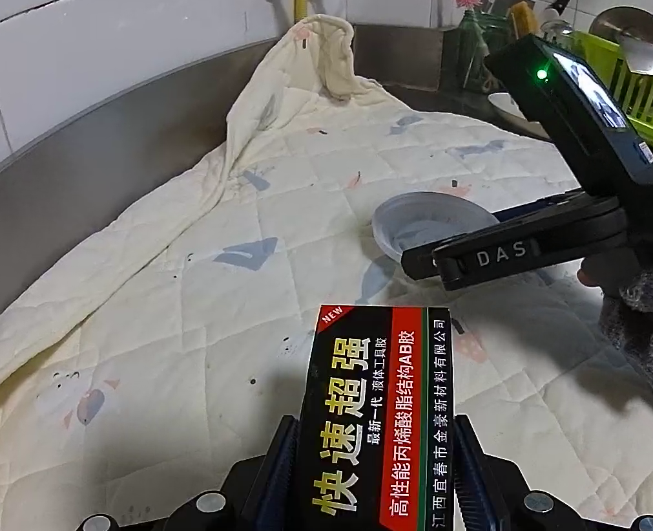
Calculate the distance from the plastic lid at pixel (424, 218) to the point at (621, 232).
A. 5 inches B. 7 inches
B

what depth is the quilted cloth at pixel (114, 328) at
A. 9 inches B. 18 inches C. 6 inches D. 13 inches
A

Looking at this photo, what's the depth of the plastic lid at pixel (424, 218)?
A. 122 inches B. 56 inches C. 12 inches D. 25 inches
C

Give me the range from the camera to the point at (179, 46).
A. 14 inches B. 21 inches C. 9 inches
A

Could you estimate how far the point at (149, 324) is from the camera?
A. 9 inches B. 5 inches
A

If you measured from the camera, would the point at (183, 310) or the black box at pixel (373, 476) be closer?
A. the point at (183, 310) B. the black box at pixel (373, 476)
B

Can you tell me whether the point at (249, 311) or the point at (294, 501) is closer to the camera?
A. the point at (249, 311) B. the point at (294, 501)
B

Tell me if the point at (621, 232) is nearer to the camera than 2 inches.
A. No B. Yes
A

